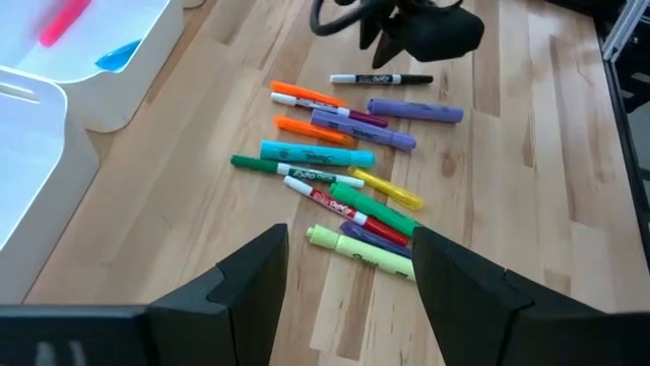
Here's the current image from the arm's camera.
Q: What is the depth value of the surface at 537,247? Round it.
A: 36 centimeters
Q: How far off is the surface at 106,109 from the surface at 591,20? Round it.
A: 76 centimeters
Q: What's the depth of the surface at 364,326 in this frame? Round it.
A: 29 centimeters
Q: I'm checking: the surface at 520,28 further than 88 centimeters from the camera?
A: No
